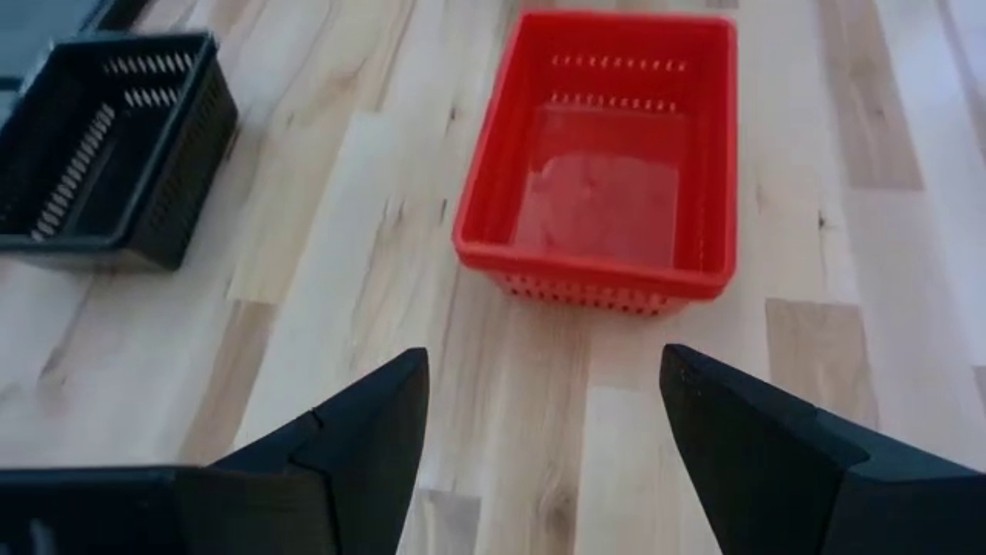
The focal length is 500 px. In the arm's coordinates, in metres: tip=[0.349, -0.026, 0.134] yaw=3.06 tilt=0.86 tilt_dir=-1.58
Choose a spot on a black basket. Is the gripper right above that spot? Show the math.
Black basket: at (120, 124)
Spot straight below the gripper: (546, 472)
Gap right in the image ≈ -0.293 m
Gap up in the image ≈ 0.235 m
Image right, in the arm's axes = (cos(yaw), sin(yaw)) = (cos(3.06), sin(3.06)) = (-0.997, 0.082)
Image up, in the arm's axes = (-sin(yaw), cos(yaw)) = (-0.082, -0.997)
Move = gap right × image right + gap up × image up = -0.293 × (-0.997, 0.082) + 0.235 × (-0.082, -0.997) = (0.273, -0.258) m
Goal = tip + move = (0.349, -0.026) + (0.273, -0.258) = (0.622, -0.284) m
Distance to move = √(0.273² + (-0.258)²) = 0.376 m
Lined up (within 0.02 m)? 0.376 ≥ 0.02, so no
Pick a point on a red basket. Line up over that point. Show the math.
Red basket: at (596, 215)
Spot straight below the gripper: (546, 472)
Gap right in the image ≈ 0.035 m
Gap up in the image ≈ 0.137 m
Image right, in the arm's axes = (cos(yaw), sin(yaw)) = (cos(3.06), sin(3.06)) = (-0.997, 0.082)
Image up, in the arm's axes = (-sin(yaw), cos(yaw)) = (-0.082, -0.997)
Move = gap right × image right + gap up × image up = 0.035 × (-0.997, 0.082) + 0.137 × (-0.082, -0.997) = (-0.046, -0.134) m
Goal = tip + move = (0.349, -0.026) + (-0.046, -0.134) = (0.303, -0.160) m
Distance to move = √((-0.046)² + (-0.134)²) = 0.142 m
Lined up to begin with (within 0.02 m)? 0.142 ≥ 0.02, so no
